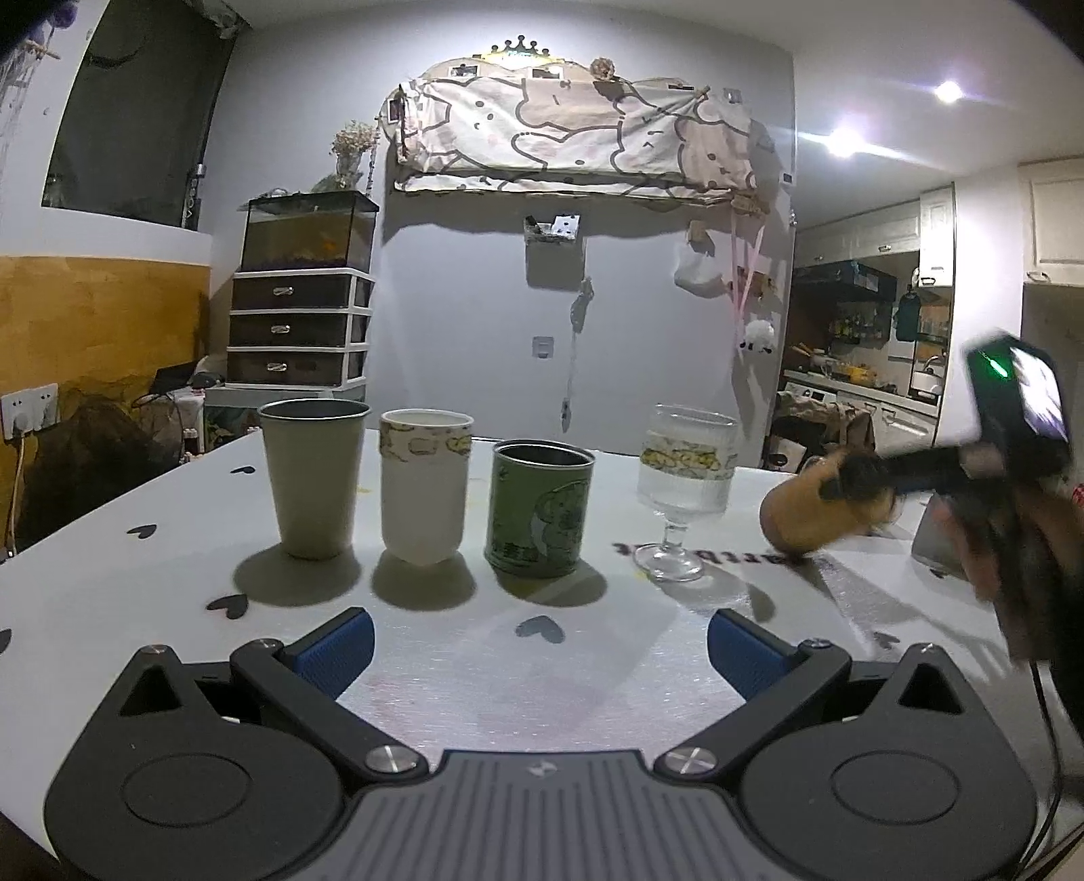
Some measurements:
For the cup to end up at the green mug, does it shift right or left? Right
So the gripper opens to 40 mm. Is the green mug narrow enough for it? No
